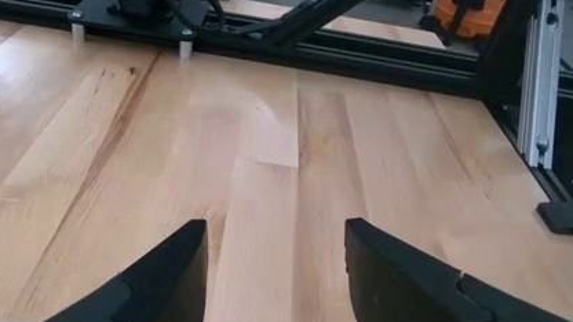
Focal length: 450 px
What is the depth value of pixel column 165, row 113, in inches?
About 13.8 inches from the camera.

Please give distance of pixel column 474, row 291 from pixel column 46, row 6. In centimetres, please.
~47.7 centimetres

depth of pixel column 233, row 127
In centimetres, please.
35.4 centimetres from the camera.

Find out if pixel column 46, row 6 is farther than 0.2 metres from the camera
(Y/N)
Y

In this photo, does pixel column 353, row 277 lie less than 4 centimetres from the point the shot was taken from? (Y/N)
N

